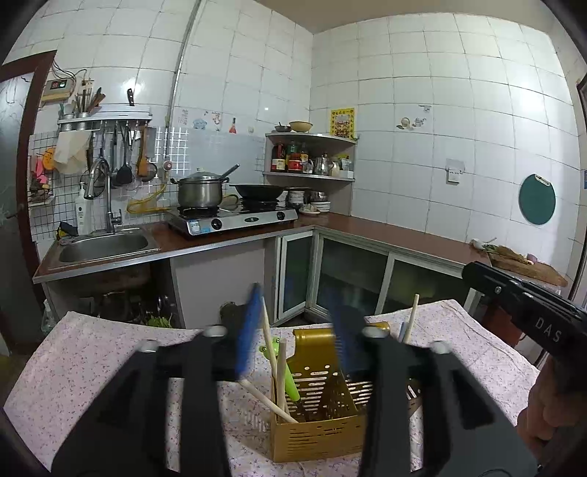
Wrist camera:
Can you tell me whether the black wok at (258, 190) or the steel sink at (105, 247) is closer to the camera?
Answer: The steel sink, it seems.
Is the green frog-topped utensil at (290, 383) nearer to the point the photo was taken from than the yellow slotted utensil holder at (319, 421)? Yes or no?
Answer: no
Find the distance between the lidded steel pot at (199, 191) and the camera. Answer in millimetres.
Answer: Maybe 1026 mm.
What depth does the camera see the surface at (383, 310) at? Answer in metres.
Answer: About 1.190 m.
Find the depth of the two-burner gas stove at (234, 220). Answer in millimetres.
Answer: That's 1078 mm.
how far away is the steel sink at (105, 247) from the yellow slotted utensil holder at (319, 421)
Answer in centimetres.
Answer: Just about 102.9 cm.
